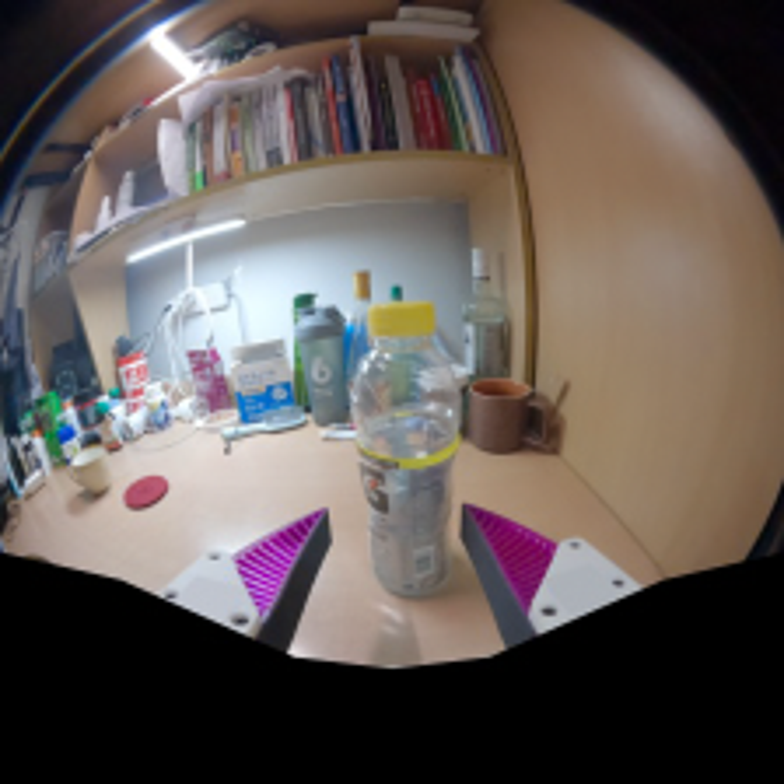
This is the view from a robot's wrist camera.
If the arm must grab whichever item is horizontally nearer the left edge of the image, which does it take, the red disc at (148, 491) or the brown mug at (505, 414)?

The red disc.

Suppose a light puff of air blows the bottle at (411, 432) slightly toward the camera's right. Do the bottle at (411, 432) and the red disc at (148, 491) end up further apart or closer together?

Further apart.

